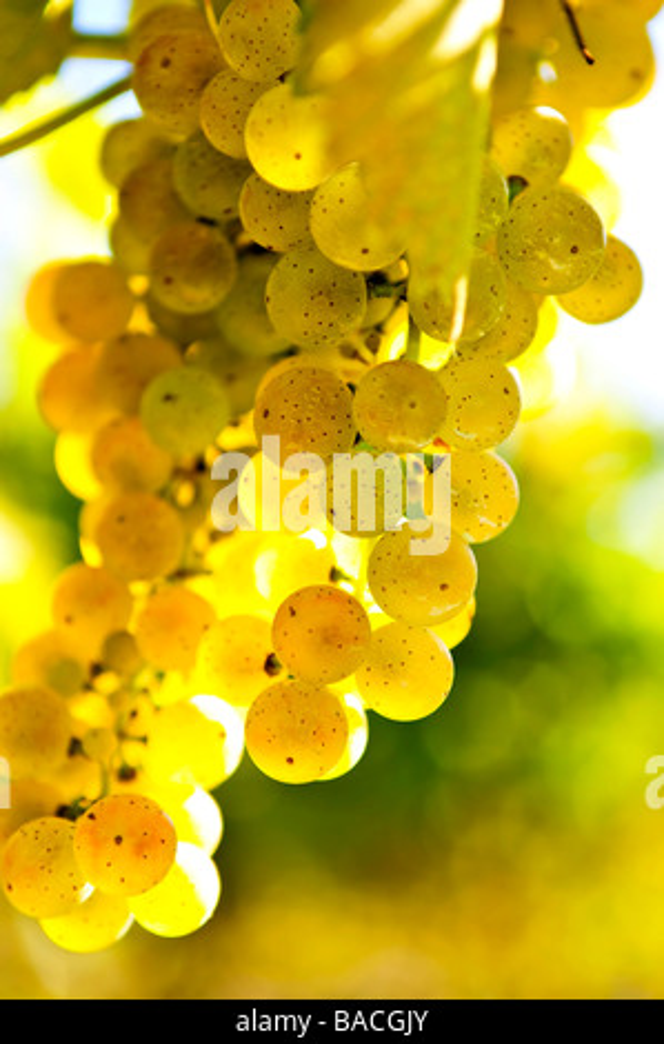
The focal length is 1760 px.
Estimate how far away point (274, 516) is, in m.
0.246
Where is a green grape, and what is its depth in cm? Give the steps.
Position in the image: (420, 578)
Endpoints: (369, 571), (476, 585)
Apparent size = √((476 − 369)² + (585 − 571)²) = 108 px
Physical size ≈ 1.4 cm
Distance = focal length × physical size / apparent size = 1760 × 1.4 / 108 = 22.8 cm
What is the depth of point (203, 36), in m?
0.256
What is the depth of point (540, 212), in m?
0.230
